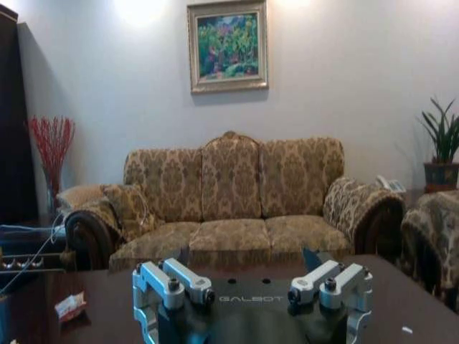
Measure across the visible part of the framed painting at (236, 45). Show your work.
Actual size ≈ 77.0 cm
Opposite edges: (189, 48), (267, 44)
Size in the image = √((267 - 189)² + (48 - 44)²) = 78 px
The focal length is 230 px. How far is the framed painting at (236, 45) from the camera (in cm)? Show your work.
Distance = focal length · actual size / size in the image = 230 · 77.0 / 78 = 227.1 cm
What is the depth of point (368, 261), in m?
1.029
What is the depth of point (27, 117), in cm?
247.3
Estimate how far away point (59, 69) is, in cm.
245.2
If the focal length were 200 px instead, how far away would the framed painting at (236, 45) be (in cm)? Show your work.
Distance = focal length · actual size / size in the image = 200 · 77.0 / 78 = 197.4 cm
